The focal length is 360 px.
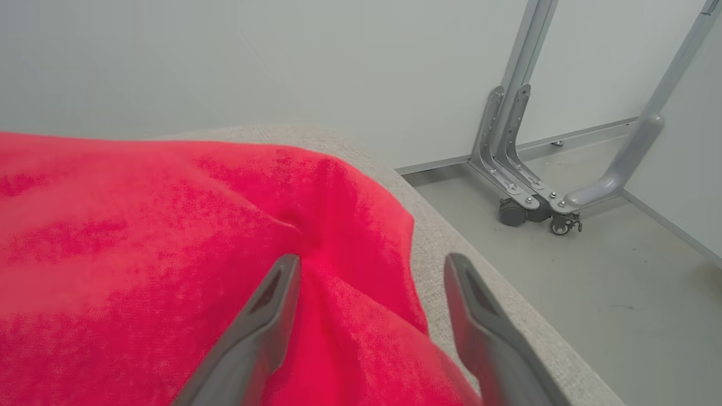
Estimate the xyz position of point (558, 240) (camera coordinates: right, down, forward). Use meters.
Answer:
(0.468, 0.089, 0.842)

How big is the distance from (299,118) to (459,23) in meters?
0.322

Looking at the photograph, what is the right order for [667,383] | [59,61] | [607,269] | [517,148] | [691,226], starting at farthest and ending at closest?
[517,148] > [607,269] > [691,226] > [667,383] > [59,61]

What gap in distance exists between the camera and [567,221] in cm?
79.6

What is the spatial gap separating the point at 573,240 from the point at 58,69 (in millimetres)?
1004

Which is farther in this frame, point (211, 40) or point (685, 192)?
point (685, 192)

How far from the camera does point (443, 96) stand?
71.7 cm

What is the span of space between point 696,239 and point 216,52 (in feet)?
2.947

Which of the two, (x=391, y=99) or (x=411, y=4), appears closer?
(x=411, y=4)

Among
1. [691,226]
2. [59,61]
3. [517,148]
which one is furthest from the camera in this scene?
[517,148]

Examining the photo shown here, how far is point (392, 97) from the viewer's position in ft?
2.201

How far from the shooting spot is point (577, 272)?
76.7 cm

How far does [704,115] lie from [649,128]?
0.094 meters

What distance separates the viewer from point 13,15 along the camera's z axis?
0.399m

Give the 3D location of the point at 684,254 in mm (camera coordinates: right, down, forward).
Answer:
(781, 123, 830)

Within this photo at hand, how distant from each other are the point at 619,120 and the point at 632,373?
75.9cm

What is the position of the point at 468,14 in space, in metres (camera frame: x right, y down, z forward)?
(0.182, -0.325, 0.632)

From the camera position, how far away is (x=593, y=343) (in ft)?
2.097

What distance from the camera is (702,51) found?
0.593 m

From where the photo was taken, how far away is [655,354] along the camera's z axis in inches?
24.71

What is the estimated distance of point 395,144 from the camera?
73.9 centimetres

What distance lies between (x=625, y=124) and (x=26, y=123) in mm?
1387

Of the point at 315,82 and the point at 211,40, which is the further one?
the point at 315,82
